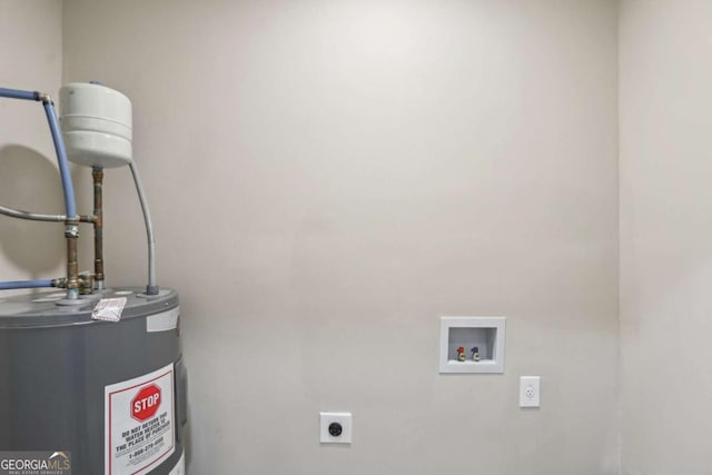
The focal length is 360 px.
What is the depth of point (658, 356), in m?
1.19
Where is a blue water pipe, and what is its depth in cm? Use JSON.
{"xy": [61, 159], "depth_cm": 98.7}
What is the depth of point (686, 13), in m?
1.11
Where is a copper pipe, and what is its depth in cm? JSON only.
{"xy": [98, 227], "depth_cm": 116.8}
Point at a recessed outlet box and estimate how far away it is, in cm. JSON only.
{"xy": [472, 344], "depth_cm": 135.2}
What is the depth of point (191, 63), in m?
1.31
